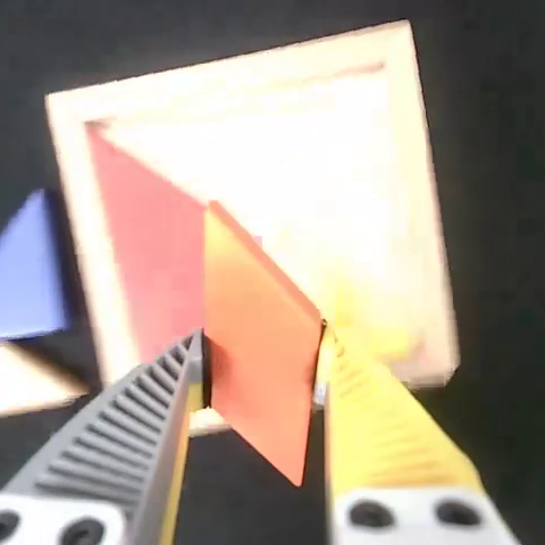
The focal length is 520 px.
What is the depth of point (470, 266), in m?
0.184
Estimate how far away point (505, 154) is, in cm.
17.9
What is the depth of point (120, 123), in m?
0.164
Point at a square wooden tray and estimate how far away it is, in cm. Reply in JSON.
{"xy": [416, 170], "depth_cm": 17.4}
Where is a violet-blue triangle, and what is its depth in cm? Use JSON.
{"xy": [5, 285], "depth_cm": 16.9}
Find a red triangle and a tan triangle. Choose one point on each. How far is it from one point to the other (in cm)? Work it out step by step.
Red triangle: pixel (143, 243), depth ≈ 16.8 cm
Tan triangle: pixel (2, 380), depth ≈ 17.7 cm
Offset in the image plane ≈ 6.8 cm
Depth offset = 17.7 - 16.8 = 0.9 cm
Straight-line distance = √(offset in the image plane² + depth offset²) = √(6.8² + 0.9²) = 6.9 cm
